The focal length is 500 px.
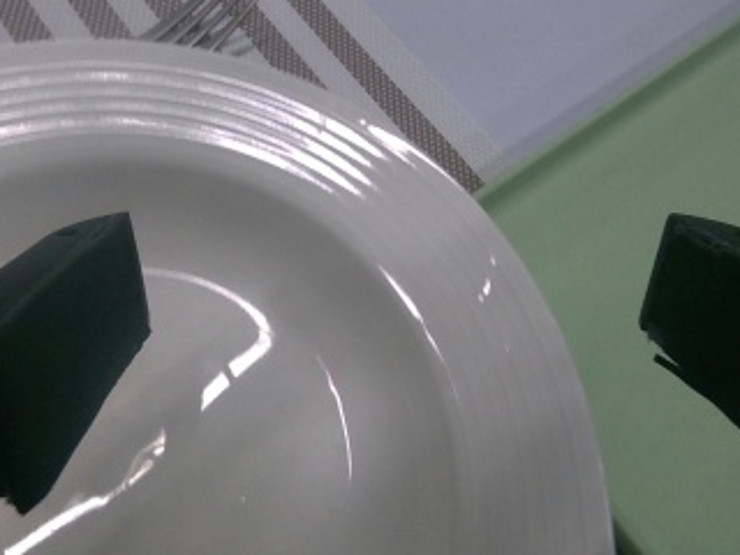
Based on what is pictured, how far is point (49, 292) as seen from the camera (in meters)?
0.063

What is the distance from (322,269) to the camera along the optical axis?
135 millimetres

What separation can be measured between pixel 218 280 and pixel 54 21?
0.368ft

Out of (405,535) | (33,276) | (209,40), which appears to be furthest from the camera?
(209,40)

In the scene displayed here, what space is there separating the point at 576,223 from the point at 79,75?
0.510 feet

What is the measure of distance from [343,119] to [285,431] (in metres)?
0.084

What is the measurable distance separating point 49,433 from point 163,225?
81 mm

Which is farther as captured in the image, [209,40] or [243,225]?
[209,40]

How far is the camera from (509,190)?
0.561ft

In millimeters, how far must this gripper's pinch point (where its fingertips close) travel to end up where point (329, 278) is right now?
31

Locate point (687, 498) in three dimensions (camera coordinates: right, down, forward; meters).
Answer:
(0.092, 0.064, 0.144)

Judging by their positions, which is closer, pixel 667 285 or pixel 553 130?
pixel 667 285

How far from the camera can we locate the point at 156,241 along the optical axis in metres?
0.137

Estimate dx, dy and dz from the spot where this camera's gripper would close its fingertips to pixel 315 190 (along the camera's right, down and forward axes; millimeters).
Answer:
(-17, -18, 23)

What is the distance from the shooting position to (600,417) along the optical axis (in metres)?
0.149

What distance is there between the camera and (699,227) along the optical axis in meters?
0.079

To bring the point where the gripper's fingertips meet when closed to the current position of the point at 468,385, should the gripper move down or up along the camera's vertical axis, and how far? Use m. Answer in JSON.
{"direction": "down", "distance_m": 0.030}

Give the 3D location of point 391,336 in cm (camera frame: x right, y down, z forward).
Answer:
(0.6, 1.5, 12.8)

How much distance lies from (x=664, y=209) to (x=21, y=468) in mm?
197

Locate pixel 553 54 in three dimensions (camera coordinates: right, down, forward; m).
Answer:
(0.074, -0.089, 0.201)

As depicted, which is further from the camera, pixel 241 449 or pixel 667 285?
pixel 241 449

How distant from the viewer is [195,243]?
139 mm

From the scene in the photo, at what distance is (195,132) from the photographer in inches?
5.09

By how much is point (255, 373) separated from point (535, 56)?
0.162 m

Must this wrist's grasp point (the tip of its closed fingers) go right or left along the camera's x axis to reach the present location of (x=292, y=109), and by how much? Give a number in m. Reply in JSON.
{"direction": "left", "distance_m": 0.024}

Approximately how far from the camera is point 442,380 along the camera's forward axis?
0.393ft

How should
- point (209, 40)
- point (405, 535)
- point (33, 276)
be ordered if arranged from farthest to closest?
point (209, 40) > point (405, 535) > point (33, 276)
